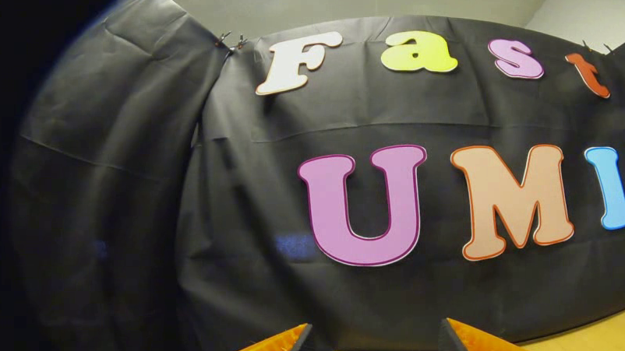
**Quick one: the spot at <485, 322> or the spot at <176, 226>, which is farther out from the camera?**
spot at <176, 226>

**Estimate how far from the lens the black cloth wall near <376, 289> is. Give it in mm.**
532

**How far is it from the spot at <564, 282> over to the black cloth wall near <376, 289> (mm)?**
533

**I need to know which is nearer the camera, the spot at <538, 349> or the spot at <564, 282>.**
spot at <538, 349>

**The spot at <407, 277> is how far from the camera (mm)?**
507

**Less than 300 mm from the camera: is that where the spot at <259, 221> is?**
No.

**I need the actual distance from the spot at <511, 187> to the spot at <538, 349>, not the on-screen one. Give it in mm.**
508

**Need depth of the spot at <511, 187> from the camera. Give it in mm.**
465

